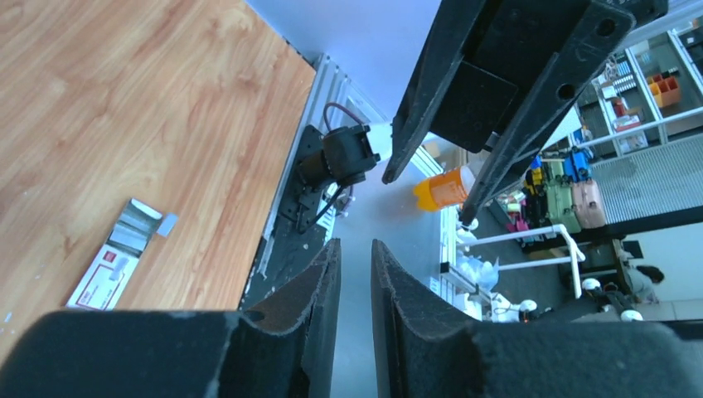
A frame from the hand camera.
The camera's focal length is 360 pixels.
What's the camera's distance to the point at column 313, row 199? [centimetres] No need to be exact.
approximately 63 centimetres

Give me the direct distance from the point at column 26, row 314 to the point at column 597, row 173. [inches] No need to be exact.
approximately 190 inches

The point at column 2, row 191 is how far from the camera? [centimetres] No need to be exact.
approximately 33 centimetres

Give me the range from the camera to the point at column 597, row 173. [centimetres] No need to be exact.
approximately 405 centimetres

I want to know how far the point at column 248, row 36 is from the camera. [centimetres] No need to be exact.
approximately 63 centimetres

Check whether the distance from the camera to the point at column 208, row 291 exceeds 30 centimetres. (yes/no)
yes

